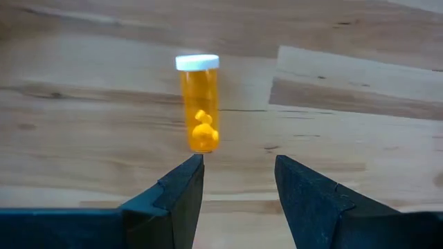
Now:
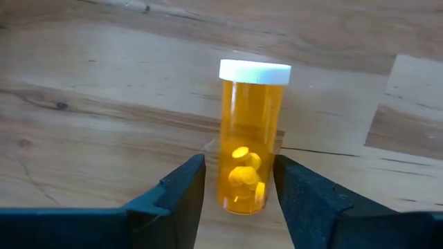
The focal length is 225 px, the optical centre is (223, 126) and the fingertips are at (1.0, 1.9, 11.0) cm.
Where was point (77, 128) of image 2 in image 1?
[71, 111]
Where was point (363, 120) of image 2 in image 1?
[265, 87]
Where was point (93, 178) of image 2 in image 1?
[90, 147]
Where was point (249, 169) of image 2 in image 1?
[205, 125]
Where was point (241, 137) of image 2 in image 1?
[197, 107]
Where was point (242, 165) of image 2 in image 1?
[200, 123]
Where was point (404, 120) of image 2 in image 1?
[290, 85]
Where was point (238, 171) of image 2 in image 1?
[198, 127]
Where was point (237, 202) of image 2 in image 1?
[202, 146]
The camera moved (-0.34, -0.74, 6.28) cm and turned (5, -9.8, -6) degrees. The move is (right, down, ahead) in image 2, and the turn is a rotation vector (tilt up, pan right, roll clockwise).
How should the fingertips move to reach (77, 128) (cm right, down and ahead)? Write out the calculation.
In image 1: (71, 111)
Lens distortion: small
With the camera's turn undone = (71, 111) rotated by (-5, 9.8, 6) degrees = (123, 119)
Shift in x = 123 - 77 = 46 px
Pixels from centre = 123 - 223 = -100 px
Depth = (focal length * move right - pixels from centre * move ahead) / shift = (225 * (-0.34) - (-100) * 6.28) / 46 = (-76.5 - (-628)) / 46 = 551.5 / 46 = 12.0 cm
Right of the camera = (x - centre x) * depth / focal length = (77 - 223) * 12.0 / 225 = -7.8 cm
Down from the camera = (y - centre y) * depth / focal length = (128 - 126) * 12.0 / 225 = 0.1 cm
Offset = (right, down, depth) - fingertips = (-7.8, 0.1, 12.0) - (1.0, 1.9, 11.0) = (-8.8, -1.8, 1.0) cm
Would closing now pinch that exact spot? no
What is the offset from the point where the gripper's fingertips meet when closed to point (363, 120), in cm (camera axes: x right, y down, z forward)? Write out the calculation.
In image 1: (265, 87)
Lens distortion: small
With the camera's turn undone = (265, 87) rotated by (-5, 9.8, 6) degrees = (309, 112)
Shift in x = 309 - 363 = -54 px
Pixels from centre = 309 - 223 = 86 px
Depth = (focal length * move right - pixels from centre * move ahead) / shift = (225 * (-0.34) - 86 * 6.28) / (-54) = (-76.5 - 540.08) / (-54) = -616.58 / (-54) = 11.4 cm
Right of the camera = (x - centre x) * depth / focal length = (363 - 223) * 11.4 / 225 = 7.1 cm
Down from the camera = (y - centre y) * depth / focal length = (120 - 126) * 11.4 / 225 = -0.3 cm
Offset = (right, down, depth) - fingertips = (7.1, -0.3, 11.4) - (1.0, 1.9, 11.0) = (6.1, -2.2, 0.4) cm
Would closing now pinch that exact spot? no
